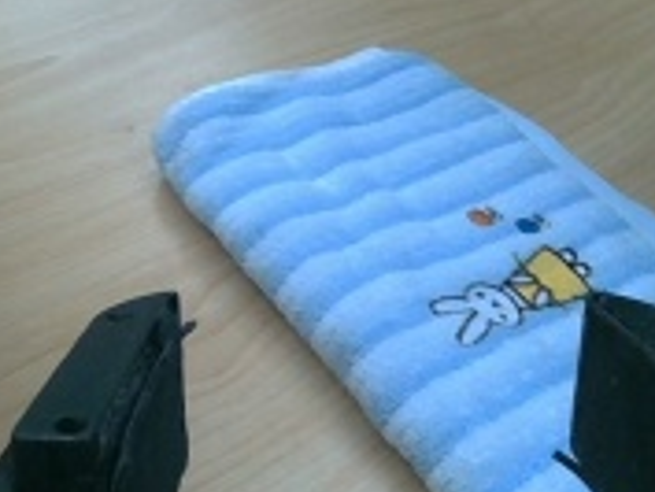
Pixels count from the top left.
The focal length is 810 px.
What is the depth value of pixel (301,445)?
Roughly 22.9 cm.
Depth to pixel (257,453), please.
Roughly 22.6 cm.
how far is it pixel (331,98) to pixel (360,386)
Roughly 13.2 cm.
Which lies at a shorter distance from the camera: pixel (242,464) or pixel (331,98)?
Pixel (242,464).
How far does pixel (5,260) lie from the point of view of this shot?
Roughly 27.0 cm.
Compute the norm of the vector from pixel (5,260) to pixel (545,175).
Roughly 19.3 cm.
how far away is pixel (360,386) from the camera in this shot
Roughly 22.8 cm.
